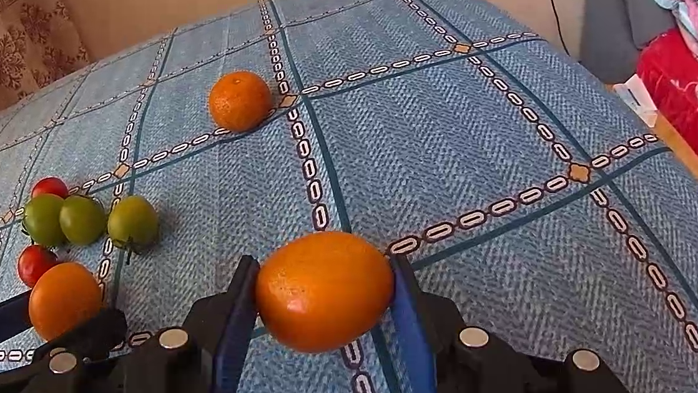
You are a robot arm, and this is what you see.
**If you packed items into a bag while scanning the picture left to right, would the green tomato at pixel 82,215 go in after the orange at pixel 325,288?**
no

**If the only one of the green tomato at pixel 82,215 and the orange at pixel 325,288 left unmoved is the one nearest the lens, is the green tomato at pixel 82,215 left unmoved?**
no

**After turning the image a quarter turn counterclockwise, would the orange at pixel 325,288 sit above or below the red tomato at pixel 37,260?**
above

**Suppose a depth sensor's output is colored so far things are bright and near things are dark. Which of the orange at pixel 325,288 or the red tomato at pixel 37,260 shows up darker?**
the orange

